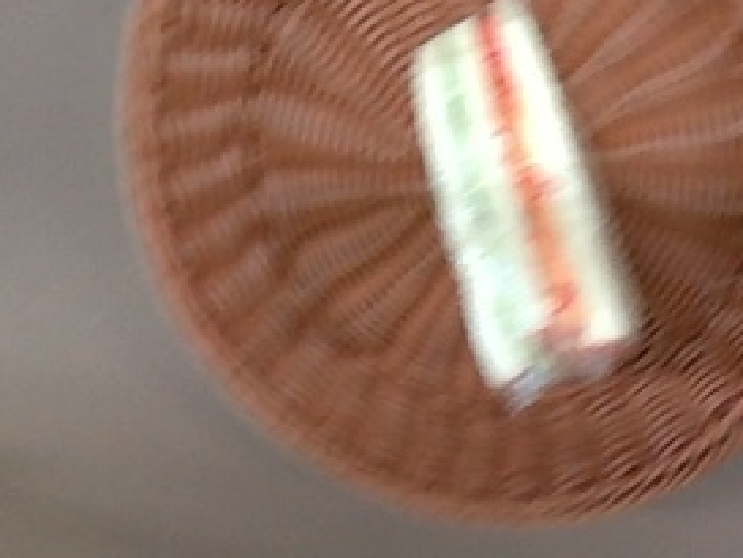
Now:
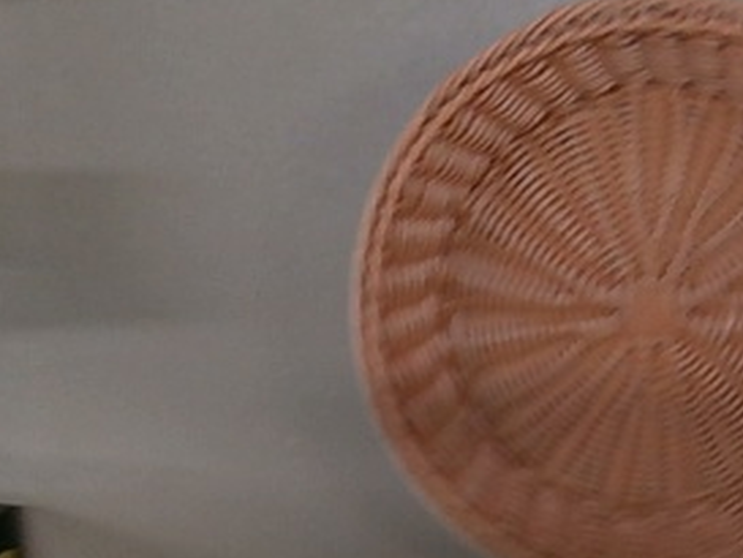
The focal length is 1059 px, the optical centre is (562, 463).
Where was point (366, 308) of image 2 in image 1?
[141, 166]
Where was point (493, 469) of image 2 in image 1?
[320, 360]
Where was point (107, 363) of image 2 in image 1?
out of view
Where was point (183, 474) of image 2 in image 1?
out of view
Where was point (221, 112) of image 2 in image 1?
out of view
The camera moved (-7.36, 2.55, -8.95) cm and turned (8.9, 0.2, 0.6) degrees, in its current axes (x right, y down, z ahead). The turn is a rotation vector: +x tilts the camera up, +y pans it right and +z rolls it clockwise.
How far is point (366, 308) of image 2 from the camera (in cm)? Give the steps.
In image 1: (141, 166)
Lens distortion: small
With the camera's turn undone = (141, 166) rotated by (-8.9, -0.2, -0.6) degrees = (147, 341)
Disparity in x = 147 - 366 = -219 px
Pixels from centre = 147 - 562 = -415 px
Depth = (focal length * move right - pixels from centre * move ahead) / disparity = (1059 * (-7.36) - (-415) * (-8.95)) / (-219) = (-7794.24 - 3714.25) / (-219) = -11508.49 / (-219) = 52.6 cm
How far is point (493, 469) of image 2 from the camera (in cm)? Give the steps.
In image 1: (320, 360)
Lens distortion: small
With the camera's turn undone = (320, 360) rotated by (-8.9, -0.2, -0.6) degrees = (317, 527)
Disparity in x = 317 - 493 = -176 px
Pixels from centre = 317 - 562 = -245 px
Depth = (focal length * move right - pixels from centre * move ahead) / disparity = (1059 * (-7.36) - (-245) * (-8.95)) / (-176) = (-7794.24 - 2192.75) / (-176) = -9986.99 / (-176) = 56.7 cm
